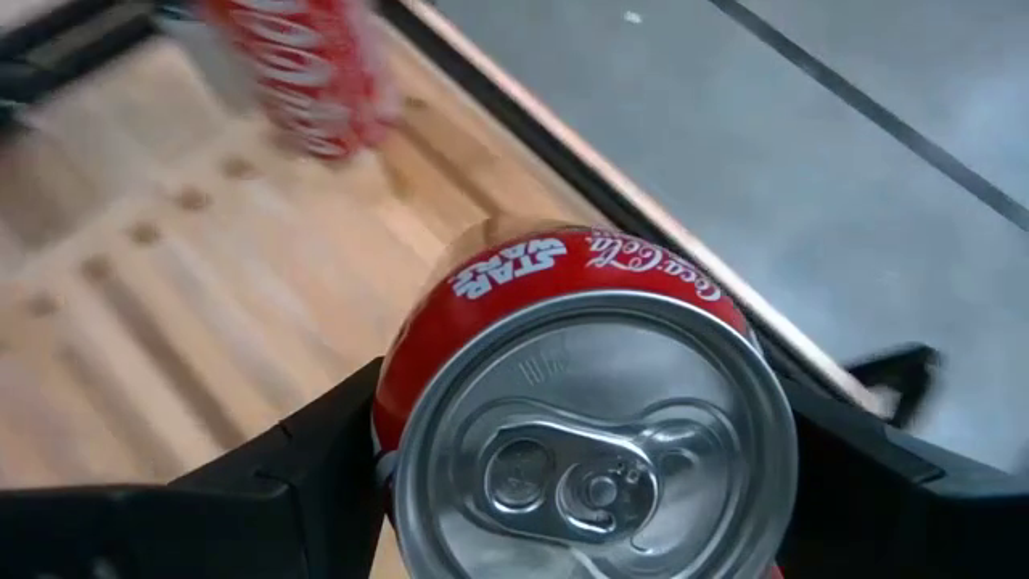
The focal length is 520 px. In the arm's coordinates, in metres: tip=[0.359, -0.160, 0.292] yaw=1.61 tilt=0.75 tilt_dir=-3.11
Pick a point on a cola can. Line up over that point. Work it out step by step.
Cola can: at (584, 433)
Spot straight below the gripper: (575, 376)
Error right in the image: about -0.003 m
Error up in the image: about -0.016 m
Image right, in the arm's axes = (cos(yaw), sin(yaw)) = (cos(1.61), sin(1.61)) = (-0.039, 0.999)
Image up, in the arm's axes = (-sin(yaw), cos(yaw)) = (-0.999, -0.039)
Move = error right * image right + error up * image up = -0.003 * (-0.039, 0.999) + (-0.016) * (-0.999, -0.039) = (0.016, -0.002) m
New position = tip + move = (0.359, -0.160) + (0.016, -0.002) = (0.375, -0.162) m
Distance to move = sqrt(0.016^2 + (-0.002)^2) = 0.016 m
Already lined up (within 0.02 m)? 0.016 < 0.02, so yes
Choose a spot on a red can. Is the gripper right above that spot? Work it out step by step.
Red can: at (306, 39)
Spot straight below the gripper: (575, 376)
Error right in the image: about -0.093 m
Error up in the image: about 0.137 m
Image right, in the arm's axes = (cos(yaw), sin(yaw)) = (cos(1.61), sin(1.61)) = (-0.039, 0.999)
Image up, in the arm's axes = (-sin(yaw), cos(yaw)) = (-0.999, -0.039)
Move = error right * image right + error up * image up = -0.093 * (-0.039, 0.999) + 0.137 * (-0.999, -0.039) = (-0.133, -0.098) m
New position = tip + move = (0.359, -0.160) + (-0.133, -0.098) = (0.226, -0.258) m
Distance to move = sqrt((-0.133)^2 + (-0.098)^2) = 0.165 m
Lined up (within 0.02 m)? 0.165 >= 0.02, so no
